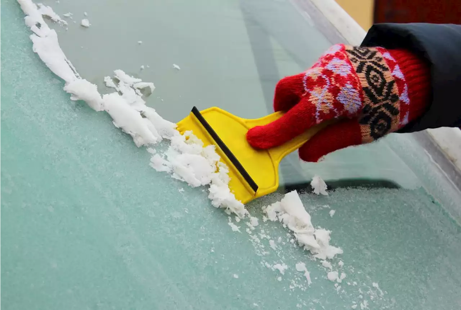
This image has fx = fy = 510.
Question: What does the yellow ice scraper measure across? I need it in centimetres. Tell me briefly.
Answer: 11.0 cm, roughly.

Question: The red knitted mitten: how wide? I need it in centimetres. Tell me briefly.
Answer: 10.2 cm

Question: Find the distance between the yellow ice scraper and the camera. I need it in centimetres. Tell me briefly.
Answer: Approximately 53.0 cm.

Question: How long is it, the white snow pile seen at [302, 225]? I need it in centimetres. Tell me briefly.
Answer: It measures roughly 8.0 cm.

